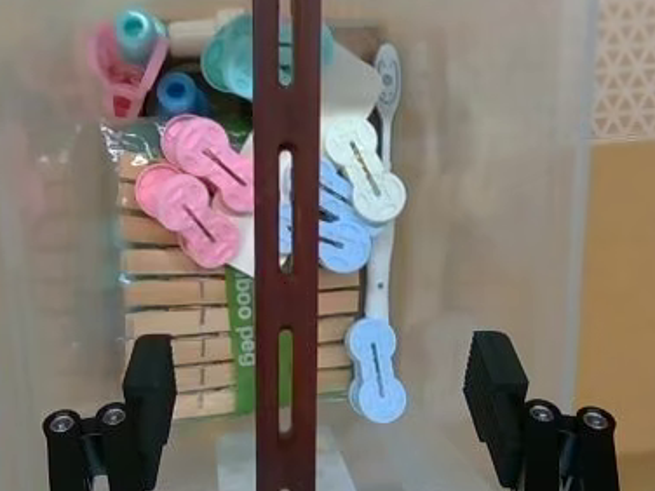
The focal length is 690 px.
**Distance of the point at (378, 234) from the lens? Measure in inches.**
Depth: 13.5in.

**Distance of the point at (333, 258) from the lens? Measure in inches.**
Depth: 12.9in.

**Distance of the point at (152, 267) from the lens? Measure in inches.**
Depth: 12.8in.

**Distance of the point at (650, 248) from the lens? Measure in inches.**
Depth: 16.1in.

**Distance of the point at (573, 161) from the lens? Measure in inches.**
Depth: 9.1in.

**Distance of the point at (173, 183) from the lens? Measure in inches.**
Depth: 12.0in.

